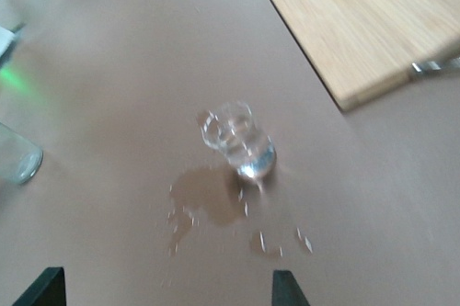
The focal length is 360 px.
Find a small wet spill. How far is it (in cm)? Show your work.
Position in the image: (258, 242)
Edges: (252, 238), (278, 259)
Apparent span = sqrt((278 - 252)^2 + (259 - 238)^2) = 33 px
True span: about 2.8 cm
Depth = focal length * true span / apparent span = 360 * 2.8 / 33 = 30.5 cm
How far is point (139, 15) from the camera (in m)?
0.651
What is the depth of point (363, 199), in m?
0.272
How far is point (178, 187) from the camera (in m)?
0.381
